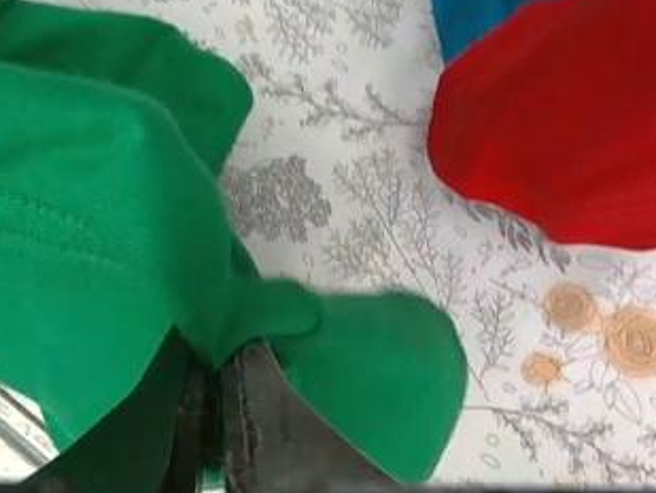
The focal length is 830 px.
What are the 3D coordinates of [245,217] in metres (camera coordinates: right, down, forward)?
(-0.050, -0.017, 0.495)

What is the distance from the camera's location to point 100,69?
0.469 metres

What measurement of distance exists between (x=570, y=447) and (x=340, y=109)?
0.233 meters

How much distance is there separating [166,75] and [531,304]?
250 mm

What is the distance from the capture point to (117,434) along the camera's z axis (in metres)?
0.088

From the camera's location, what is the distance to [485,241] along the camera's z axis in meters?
0.500

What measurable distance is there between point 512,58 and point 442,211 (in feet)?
0.569

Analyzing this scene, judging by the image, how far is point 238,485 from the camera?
0.076 metres

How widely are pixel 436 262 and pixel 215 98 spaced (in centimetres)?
16.1

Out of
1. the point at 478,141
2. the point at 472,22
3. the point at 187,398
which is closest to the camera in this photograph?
the point at 187,398

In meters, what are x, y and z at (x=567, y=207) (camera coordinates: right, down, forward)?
(0.100, -0.017, 0.366)

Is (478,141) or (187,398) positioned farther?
(478,141)

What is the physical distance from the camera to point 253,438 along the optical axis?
88 millimetres

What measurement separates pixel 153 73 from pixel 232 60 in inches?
2.18

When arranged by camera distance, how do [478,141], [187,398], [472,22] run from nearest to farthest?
1. [187,398]
2. [478,141]
3. [472,22]

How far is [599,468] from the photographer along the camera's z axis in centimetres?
48.4

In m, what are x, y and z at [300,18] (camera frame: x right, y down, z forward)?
(-0.018, -0.142, 0.517)

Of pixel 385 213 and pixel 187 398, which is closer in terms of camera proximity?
pixel 187 398

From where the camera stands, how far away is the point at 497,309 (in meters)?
0.495

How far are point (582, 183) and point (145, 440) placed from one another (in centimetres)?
28.7

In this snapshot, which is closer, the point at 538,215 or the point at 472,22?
the point at 538,215

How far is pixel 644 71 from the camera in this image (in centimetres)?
27.0

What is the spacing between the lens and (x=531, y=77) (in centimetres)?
32.2
